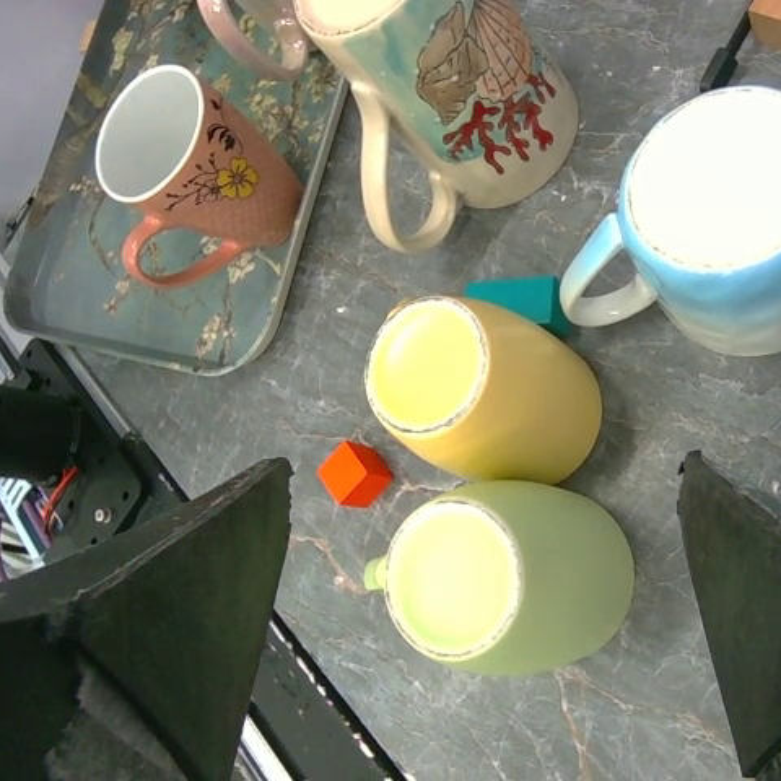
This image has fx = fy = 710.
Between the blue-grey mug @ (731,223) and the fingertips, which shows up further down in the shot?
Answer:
the fingertips
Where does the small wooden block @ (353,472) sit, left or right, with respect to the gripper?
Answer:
left
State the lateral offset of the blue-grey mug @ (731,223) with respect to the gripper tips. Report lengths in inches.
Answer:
right 3.4
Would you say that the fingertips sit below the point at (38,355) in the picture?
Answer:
yes
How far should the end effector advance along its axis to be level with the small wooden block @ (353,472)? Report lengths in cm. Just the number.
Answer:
12.2
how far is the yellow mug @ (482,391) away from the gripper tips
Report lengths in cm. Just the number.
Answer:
11.5
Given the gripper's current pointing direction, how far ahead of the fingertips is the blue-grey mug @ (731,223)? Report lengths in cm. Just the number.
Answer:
12.0
